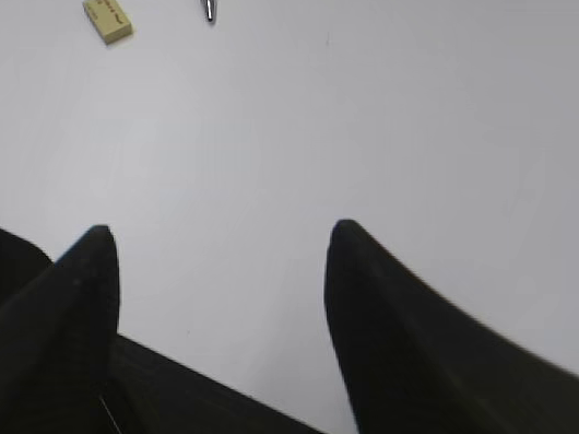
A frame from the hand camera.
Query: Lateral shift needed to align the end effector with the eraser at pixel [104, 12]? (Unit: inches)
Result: Probably 3.0 inches to the left.
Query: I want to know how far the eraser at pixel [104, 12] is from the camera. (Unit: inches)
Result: 14.2 inches, roughly.
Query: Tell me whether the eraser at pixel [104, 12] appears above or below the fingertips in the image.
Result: In the image, the eraser at pixel [104, 12] is above the fingertips.
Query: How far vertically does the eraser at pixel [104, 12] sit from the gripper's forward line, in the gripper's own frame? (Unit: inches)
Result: 0.3 inches up in the tool frame.
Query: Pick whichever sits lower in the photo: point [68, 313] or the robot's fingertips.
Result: Point [68, 313] is lower in the photo.
